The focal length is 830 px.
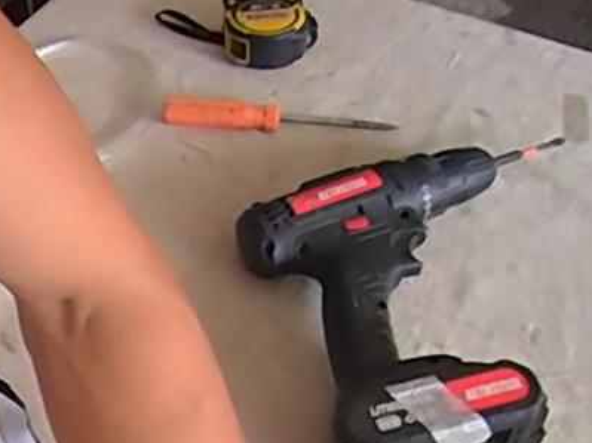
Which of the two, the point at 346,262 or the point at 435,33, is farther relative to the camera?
the point at 435,33

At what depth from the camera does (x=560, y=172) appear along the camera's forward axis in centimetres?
62.5

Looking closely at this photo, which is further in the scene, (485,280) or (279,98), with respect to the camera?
(279,98)

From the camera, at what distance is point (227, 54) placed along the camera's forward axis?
68.3 cm

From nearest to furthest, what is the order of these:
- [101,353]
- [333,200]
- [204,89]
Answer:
[101,353], [333,200], [204,89]

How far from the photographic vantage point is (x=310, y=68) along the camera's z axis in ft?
2.230

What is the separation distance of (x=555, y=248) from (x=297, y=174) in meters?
0.183

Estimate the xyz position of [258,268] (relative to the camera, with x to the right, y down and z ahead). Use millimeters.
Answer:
(-24, 30, 530)

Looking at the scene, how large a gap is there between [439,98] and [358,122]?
0.247ft

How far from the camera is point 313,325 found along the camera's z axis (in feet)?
1.701

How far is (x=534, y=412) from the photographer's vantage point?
421 millimetres

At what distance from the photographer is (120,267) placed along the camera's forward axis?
307mm

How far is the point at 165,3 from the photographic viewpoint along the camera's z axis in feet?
2.407

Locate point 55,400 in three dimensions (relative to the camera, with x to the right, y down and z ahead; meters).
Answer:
(-0.096, 0.072, 0.327)

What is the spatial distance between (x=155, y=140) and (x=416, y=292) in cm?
22.5

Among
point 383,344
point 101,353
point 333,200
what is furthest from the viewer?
point 333,200

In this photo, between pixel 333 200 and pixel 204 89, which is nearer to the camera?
pixel 333 200

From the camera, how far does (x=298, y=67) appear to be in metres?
0.674

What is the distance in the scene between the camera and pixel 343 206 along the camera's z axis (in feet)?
1.739

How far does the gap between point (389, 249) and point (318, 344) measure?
0.242 ft

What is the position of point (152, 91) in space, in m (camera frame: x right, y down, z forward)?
(-0.116, -0.105, 0.658)

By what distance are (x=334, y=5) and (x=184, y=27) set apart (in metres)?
0.136

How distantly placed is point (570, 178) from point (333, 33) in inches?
9.12
